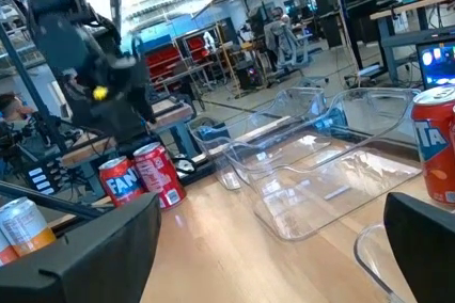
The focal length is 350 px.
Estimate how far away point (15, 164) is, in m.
2.581
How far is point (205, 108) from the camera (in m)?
4.572
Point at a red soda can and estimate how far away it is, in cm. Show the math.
Pixel: (119, 177)
Edges: (103, 187), (136, 174)
Size in the image = √((136 − 103)² + (187 − 174)²) = 35 px
Physical size ≈ 6.5 cm
Depth = focal length × physical size / size in the image = 350 × 6.5 / 35 = 65.0 cm
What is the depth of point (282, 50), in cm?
505.1
